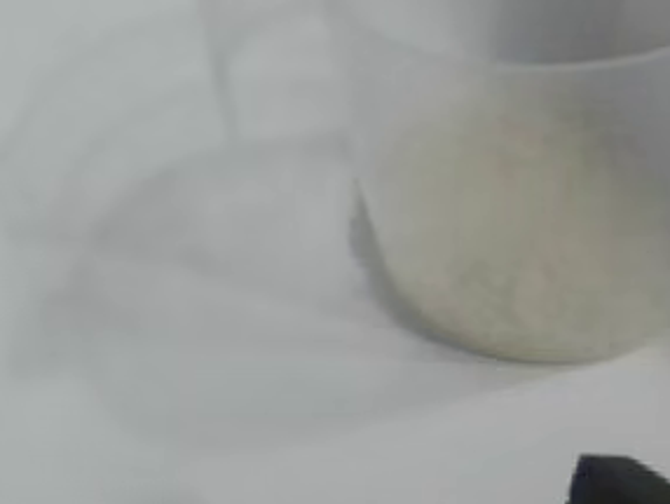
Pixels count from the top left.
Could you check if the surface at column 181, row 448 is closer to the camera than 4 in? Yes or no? No.
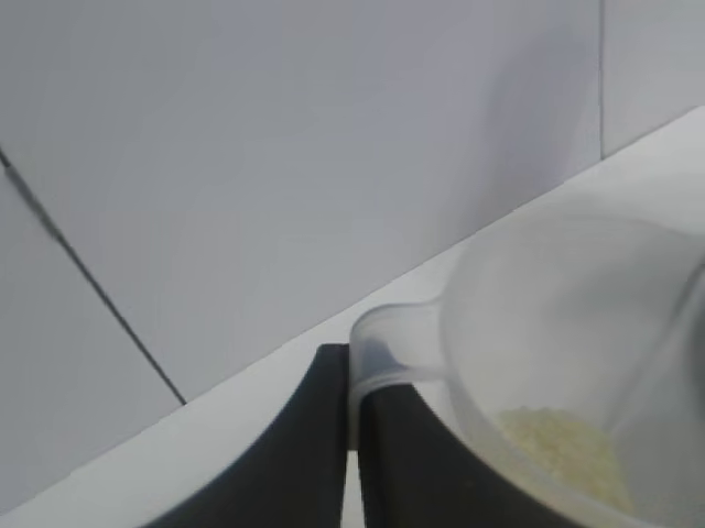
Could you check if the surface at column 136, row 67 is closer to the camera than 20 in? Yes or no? Yes.
